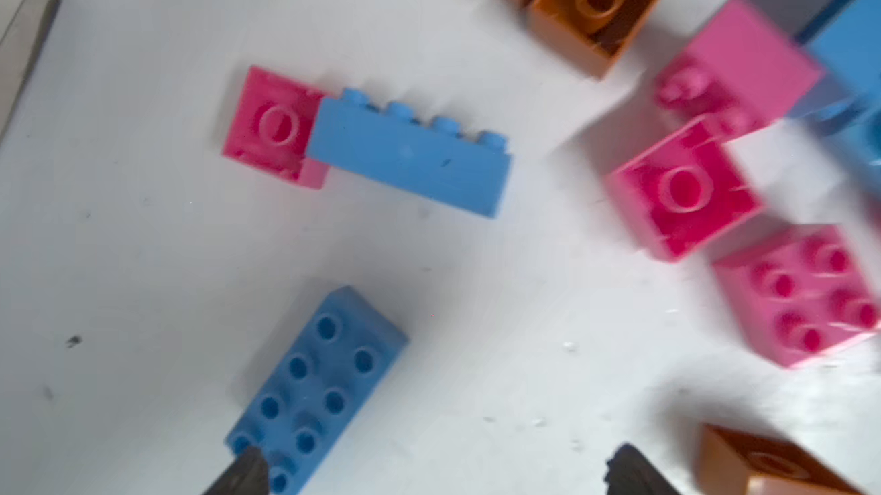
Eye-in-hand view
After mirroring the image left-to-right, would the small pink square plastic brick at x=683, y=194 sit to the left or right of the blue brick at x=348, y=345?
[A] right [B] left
[B]
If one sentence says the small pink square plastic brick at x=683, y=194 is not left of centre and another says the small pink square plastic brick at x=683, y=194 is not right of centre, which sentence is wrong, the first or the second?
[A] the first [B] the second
[B]
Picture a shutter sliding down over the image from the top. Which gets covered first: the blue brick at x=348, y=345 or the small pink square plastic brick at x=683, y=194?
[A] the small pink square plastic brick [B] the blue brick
[A]
